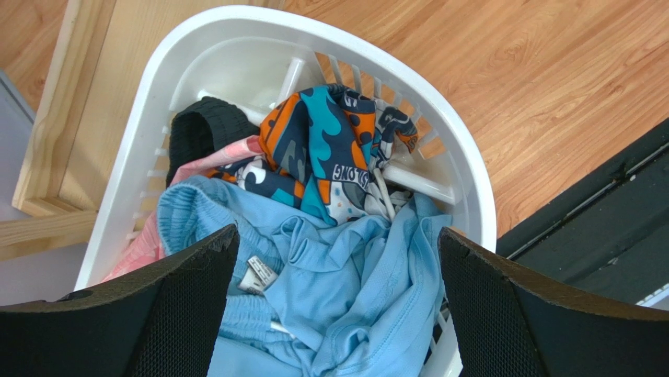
Relative to my fingers, the basket at 235,24 is on my left.
Relative to my fingers, the shorts at 354,291 is on my right.
Relative to my fingers, the pink garment at 211,161 is on my left.
The straight-line distance between the gripper tips and the fabric at 338,236 is 177 mm.
The approach depth from the fingertips to the shorts at 354,291 is about 58 mm.
The pink garment at 211,161 appears at a camera distance of 316 mm.
Along the gripper's pointing direction, the basket at 235,24 lies ahead of the fingertips by 208 mm.
